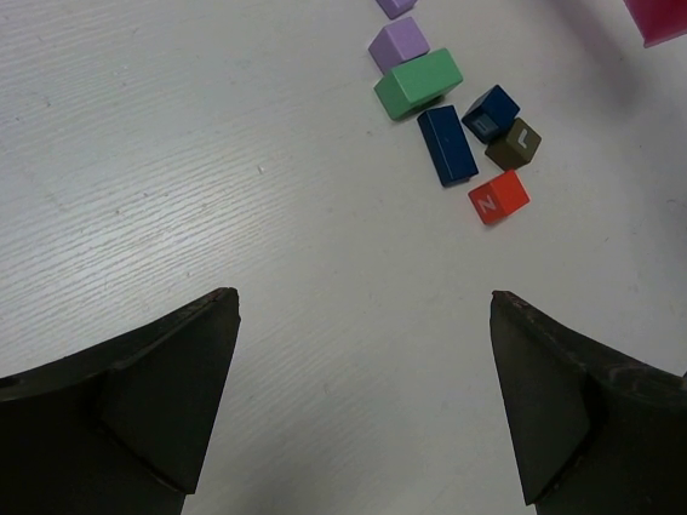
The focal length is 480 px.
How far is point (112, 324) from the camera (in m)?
0.268
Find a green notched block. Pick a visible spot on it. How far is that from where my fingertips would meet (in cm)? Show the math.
Where the fingertips would meet: at (361, 300), depth: about 14.9 cm
Green notched block: at (413, 84), depth: about 35.1 cm
Forward = object depth - fingertip depth = 35.1 - 14.9 = 20.2 cm
Right of the fingertips: about 3.1 cm
Down from the fingertips: about -13.7 cm
Straight-line distance = sqrt(forward^2 + right^2 + down^2) = sqrt(20.2^2 + 3.1^2 + (-13.7)^2) = 24.6 cm
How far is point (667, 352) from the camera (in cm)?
45.8
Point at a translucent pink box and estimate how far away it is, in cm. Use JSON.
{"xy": [671, 3], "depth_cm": 39.6}
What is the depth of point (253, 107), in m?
0.327
